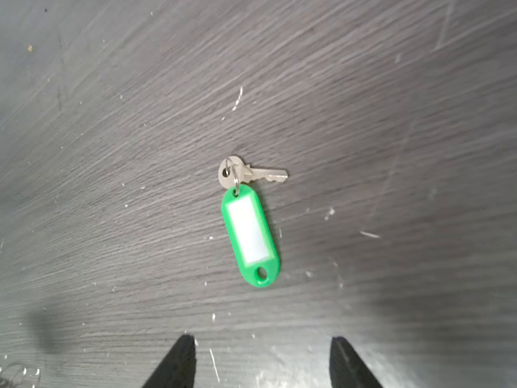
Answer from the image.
<question>Q: lateral offset of the green key tag at pixel column 251, row 239 from the end effector's fingertips. In inches, please. Leave out the unit. Use signs: + is left.</question>
<answer>0.3</answer>
<question>How much higher or lower than the tool line is the small silver key at pixel column 248, row 173, as seen by the wrist camera in inches? Leave out the unit. Count down as positive.</question>
<answer>-1.4</answer>
<question>How far in front of the end effector tip, along its axis, is the green key tag at pixel column 251, row 239 in inches? Leave out the unit.</question>
<answer>1.9</answer>
<question>From the jaws, how far left or right is the small silver key at pixel column 248, row 173 in inches? Leave out the unit. Positive means left.</question>
<answer>0.4</answer>
<question>The small silver key at pixel column 248, row 173 — how far ahead of the fingertips along the approach axis in inches? Leave out the unit.</question>
<answer>2.5</answer>
